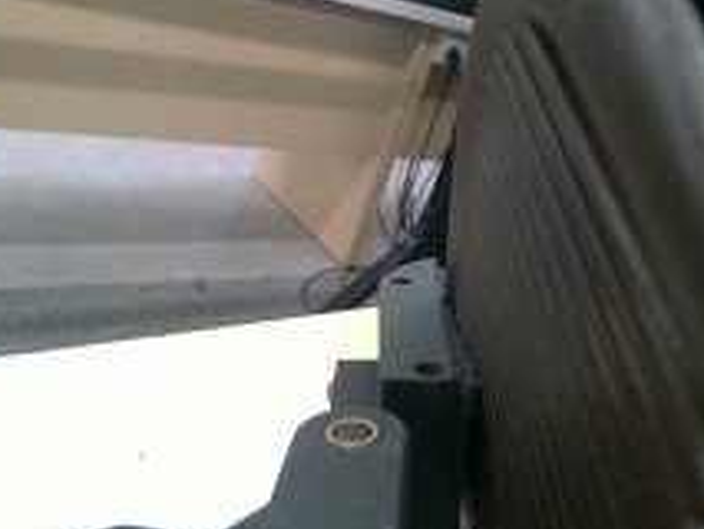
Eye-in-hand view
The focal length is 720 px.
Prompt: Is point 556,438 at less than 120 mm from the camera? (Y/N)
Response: Y

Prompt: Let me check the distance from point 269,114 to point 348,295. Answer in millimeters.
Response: ~446 mm

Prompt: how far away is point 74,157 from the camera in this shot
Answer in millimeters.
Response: ~2084 mm

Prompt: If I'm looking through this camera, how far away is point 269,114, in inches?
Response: ~64.6 in

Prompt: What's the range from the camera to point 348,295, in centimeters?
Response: ~158.0 cm

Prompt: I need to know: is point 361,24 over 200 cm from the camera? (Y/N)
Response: N

